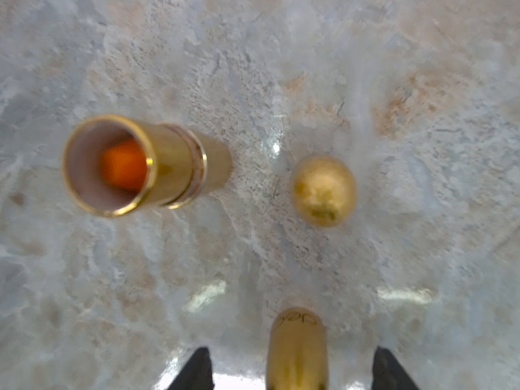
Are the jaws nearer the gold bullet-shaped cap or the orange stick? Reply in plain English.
The answer is the gold bullet-shaped cap.

